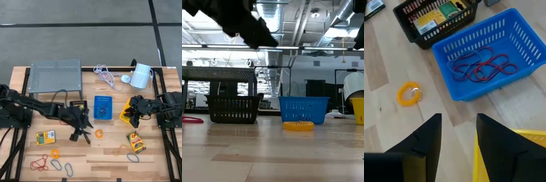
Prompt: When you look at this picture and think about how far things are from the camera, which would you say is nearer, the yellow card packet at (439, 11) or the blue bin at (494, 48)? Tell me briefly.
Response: I'd say the blue bin.

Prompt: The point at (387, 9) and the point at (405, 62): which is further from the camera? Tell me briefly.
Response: The point at (387, 9) is deeper.

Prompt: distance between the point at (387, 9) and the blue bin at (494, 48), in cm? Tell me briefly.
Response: It comes to 31.2 centimetres.

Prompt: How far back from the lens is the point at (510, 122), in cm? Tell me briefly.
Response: It's roughly 26.9 centimetres from the lens.

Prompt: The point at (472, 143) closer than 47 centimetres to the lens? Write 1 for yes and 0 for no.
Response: 1

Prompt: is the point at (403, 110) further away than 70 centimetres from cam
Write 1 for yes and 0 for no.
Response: 0

